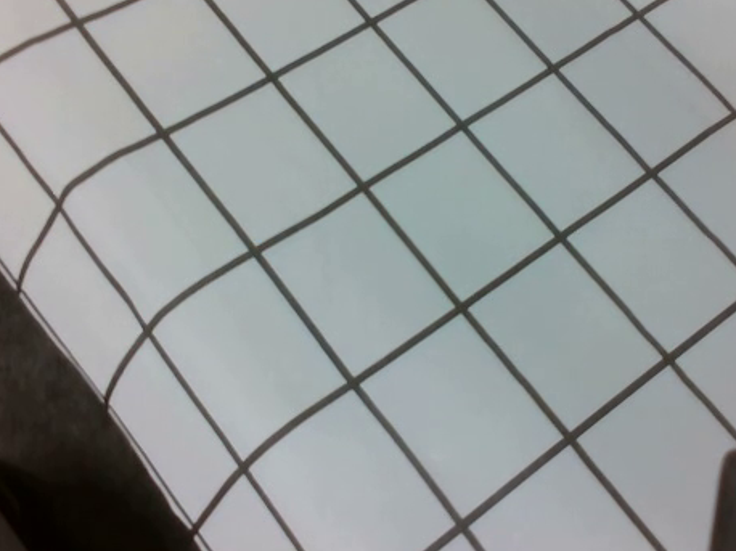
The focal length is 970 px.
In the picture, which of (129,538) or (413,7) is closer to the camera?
(413,7)

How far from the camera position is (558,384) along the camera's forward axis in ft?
0.927

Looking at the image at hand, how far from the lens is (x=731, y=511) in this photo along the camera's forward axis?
10.7 cm

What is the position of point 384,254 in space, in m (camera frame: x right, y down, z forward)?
(0.005, -0.006, 0.293)

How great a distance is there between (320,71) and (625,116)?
103mm

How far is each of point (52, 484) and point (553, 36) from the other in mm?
709

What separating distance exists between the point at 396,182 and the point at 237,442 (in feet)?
0.309

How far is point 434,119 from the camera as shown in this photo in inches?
12.39

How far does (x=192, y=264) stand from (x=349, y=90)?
0.079 m

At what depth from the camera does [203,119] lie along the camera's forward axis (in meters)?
0.305

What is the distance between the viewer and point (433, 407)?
10.85 inches

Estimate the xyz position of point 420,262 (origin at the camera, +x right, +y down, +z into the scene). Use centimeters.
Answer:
(1.6, -0.4, 29.3)

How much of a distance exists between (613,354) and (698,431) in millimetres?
32

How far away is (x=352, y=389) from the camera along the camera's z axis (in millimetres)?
275

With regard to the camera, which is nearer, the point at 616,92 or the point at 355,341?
the point at 355,341

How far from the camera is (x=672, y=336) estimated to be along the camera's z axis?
29.3cm

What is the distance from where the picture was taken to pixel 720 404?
0.286 metres

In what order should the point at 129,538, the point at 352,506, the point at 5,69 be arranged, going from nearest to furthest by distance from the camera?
the point at 352,506 → the point at 5,69 → the point at 129,538

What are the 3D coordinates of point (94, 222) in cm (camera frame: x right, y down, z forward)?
(-8.1, -1.6, 29.0)

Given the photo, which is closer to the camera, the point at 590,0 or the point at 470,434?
the point at 470,434

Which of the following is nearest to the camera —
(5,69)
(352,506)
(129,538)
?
(352,506)

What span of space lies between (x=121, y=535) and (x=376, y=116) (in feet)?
2.198

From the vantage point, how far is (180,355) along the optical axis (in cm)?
27.7
